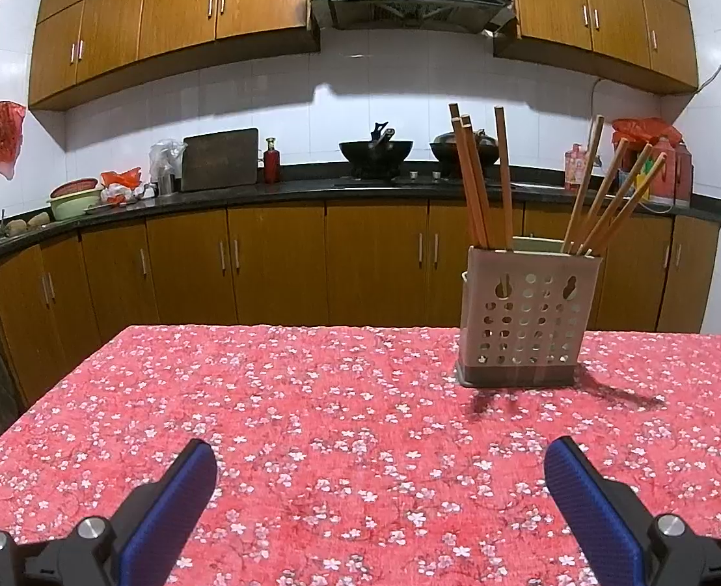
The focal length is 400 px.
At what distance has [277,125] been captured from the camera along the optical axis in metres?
1.924

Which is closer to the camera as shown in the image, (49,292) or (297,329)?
(297,329)

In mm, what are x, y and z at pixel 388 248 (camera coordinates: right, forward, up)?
(105, 1524, 171)

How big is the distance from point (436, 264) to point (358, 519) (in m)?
1.361

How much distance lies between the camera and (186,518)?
0.269 feet

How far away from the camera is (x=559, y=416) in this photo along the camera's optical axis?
0.335 m

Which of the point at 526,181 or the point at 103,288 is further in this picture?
the point at 526,181

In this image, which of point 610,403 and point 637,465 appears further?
point 610,403

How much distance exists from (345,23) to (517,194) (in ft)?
3.930

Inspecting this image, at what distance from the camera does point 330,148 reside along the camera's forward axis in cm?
195.6

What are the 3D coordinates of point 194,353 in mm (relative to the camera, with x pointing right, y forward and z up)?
(-213, 477, -74)

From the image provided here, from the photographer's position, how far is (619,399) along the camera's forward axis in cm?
35.1

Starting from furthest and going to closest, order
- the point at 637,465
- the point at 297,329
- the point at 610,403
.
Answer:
the point at 297,329 → the point at 610,403 → the point at 637,465

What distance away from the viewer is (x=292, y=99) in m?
1.886

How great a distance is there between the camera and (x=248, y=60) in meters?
1.821

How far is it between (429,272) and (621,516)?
1.509 meters

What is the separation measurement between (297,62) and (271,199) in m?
0.924

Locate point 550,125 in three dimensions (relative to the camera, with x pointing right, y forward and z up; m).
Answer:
(1.011, 1.874, 0.940)

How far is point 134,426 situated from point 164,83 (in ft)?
7.244

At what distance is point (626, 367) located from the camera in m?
0.417

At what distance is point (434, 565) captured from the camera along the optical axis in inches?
7.72

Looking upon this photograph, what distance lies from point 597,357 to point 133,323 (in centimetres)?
180.0

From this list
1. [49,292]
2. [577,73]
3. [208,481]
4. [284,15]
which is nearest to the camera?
[208,481]
